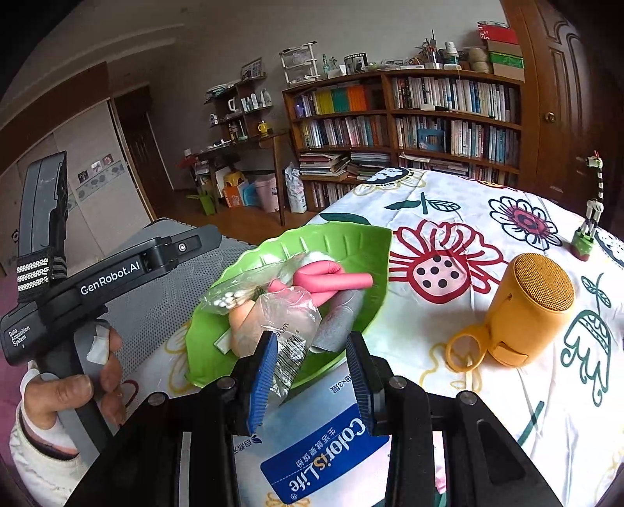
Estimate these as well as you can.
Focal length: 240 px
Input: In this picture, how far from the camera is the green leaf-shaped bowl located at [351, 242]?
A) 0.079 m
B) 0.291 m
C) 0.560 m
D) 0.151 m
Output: B
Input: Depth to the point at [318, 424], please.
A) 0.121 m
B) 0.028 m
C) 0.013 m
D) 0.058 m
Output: A
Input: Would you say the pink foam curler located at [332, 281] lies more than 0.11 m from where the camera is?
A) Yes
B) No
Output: A
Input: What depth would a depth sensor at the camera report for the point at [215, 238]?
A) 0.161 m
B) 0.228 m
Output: A
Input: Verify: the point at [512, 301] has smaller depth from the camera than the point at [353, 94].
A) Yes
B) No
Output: A
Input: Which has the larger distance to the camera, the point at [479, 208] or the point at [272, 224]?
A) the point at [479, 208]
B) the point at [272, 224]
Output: B
